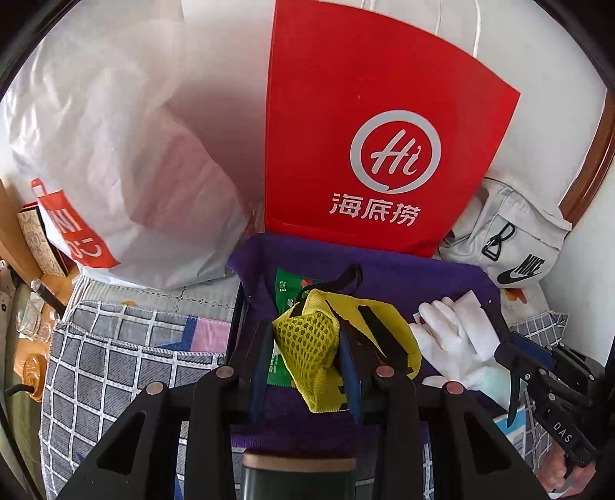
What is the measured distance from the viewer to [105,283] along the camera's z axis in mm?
220

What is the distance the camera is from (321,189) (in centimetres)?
21.4

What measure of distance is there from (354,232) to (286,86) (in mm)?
168

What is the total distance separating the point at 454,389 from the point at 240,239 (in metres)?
0.239

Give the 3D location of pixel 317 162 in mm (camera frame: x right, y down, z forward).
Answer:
(12, -91, 191)

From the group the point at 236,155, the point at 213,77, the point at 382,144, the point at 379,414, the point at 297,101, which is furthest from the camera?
the point at 236,155

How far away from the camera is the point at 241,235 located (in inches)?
10.11

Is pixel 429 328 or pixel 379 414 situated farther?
pixel 429 328

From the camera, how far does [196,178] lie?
6.67 inches

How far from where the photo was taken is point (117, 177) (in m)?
0.099

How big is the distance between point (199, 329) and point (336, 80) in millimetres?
254

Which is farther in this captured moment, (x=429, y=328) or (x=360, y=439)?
(x=429, y=328)

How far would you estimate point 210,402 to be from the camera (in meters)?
0.060

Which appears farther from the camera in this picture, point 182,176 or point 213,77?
point 213,77

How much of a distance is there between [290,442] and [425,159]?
0.861 ft

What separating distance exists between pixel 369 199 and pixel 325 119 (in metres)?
0.092

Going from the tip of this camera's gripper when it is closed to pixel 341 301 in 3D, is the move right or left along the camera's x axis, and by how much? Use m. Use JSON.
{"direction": "right", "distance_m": 0.022}

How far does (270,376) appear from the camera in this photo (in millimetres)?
194

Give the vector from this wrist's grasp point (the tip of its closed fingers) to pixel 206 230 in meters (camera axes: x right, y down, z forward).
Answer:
(-0.089, -0.069, 0.073)

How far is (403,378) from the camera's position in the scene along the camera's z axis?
71mm

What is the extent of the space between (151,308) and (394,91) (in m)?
0.309

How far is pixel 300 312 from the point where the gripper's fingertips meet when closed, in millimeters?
13

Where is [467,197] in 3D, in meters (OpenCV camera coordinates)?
(0.182, -0.078, 0.207)

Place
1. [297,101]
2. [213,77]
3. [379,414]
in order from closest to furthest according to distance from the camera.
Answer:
[379,414], [297,101], [213,77]

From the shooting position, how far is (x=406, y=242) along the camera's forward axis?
0.870 ft

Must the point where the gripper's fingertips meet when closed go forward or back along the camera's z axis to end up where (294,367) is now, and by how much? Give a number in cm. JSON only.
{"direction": "back", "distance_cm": 2.3}

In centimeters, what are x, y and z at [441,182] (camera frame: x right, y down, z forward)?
(13.6, -8.4, 19.4)
